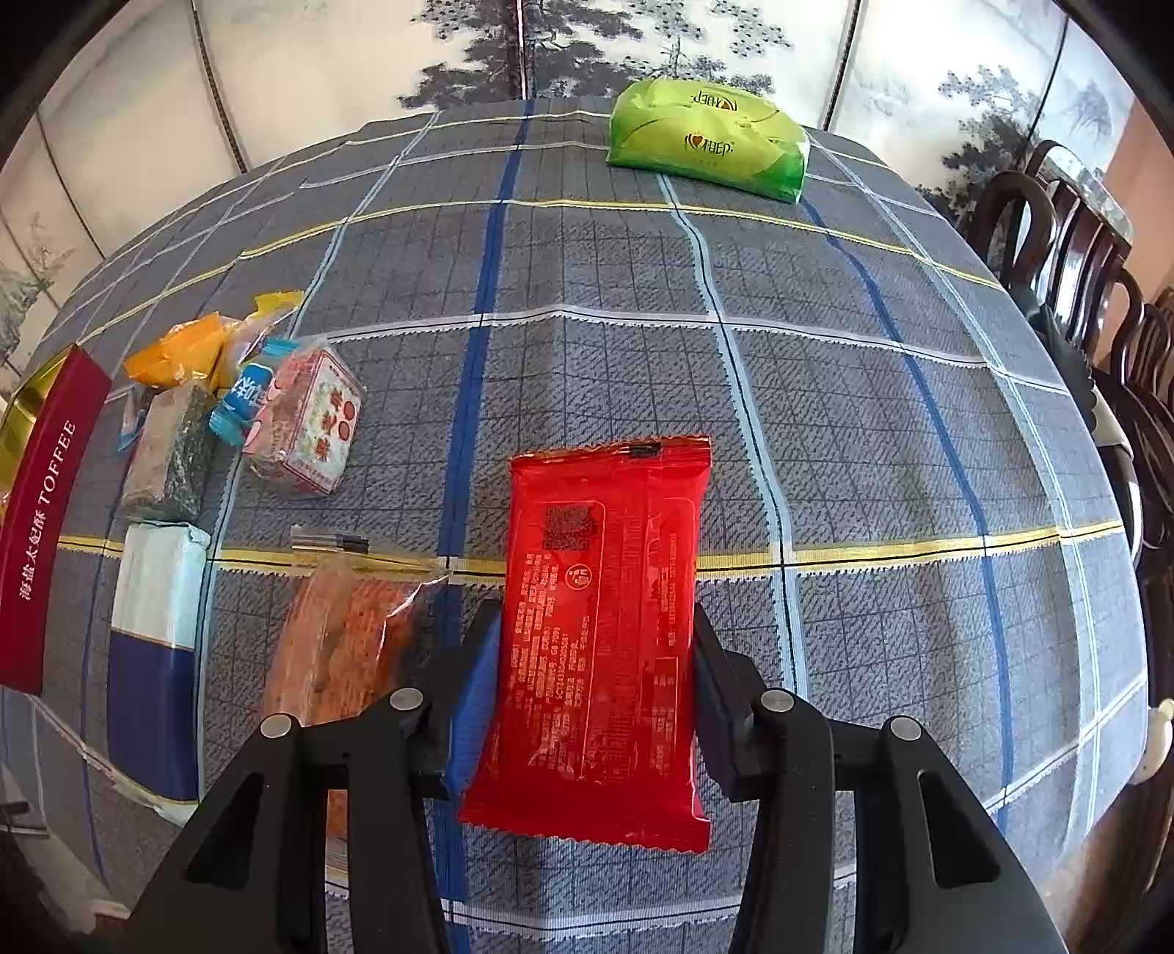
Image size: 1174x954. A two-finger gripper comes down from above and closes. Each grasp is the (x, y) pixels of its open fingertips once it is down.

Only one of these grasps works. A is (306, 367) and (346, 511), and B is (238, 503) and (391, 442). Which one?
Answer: B

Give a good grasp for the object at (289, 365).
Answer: [[260, 537], [376, 346]]

